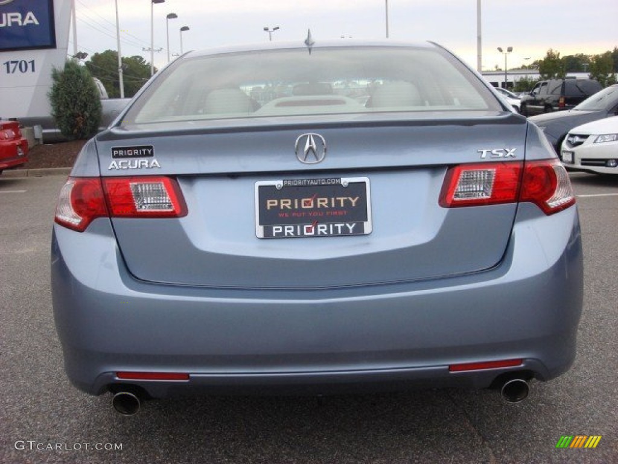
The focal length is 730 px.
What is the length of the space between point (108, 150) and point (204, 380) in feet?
2.75

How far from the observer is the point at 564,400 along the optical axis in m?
3.17

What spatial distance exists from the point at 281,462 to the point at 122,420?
80 cm

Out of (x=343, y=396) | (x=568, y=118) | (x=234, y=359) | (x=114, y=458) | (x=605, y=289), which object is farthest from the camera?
(x=568, y=118)

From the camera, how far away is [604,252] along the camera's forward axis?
6.21m

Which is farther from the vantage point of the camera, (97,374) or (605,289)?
(605,289)

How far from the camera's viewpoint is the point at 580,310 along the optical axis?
2543 millimetres

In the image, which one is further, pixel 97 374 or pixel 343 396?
pixel 343 396

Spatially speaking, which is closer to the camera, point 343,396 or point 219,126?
point 219,126

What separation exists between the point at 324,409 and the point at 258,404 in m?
0.30

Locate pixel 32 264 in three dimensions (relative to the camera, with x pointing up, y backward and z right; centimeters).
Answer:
(-29, -636, -240)

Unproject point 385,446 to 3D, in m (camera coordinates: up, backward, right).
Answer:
(-0.82, -2.80, 0.29)

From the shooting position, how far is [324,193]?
2350 mm

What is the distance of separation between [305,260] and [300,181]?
10.0 inches

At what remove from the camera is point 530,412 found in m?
3.06

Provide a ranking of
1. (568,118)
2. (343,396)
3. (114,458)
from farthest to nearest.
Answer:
(568,118)
(343,396)
(114,458)

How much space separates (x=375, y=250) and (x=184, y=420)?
1.28 meters

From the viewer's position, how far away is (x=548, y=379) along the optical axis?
2.51 metres

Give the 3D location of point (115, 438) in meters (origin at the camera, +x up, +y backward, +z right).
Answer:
(-0.83, -2.93, -0.78)

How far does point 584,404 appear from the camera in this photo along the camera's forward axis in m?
3.12

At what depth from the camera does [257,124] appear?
2.50 meters

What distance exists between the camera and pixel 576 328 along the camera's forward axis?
8.38 feet

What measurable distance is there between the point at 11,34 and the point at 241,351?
1820 centimetres
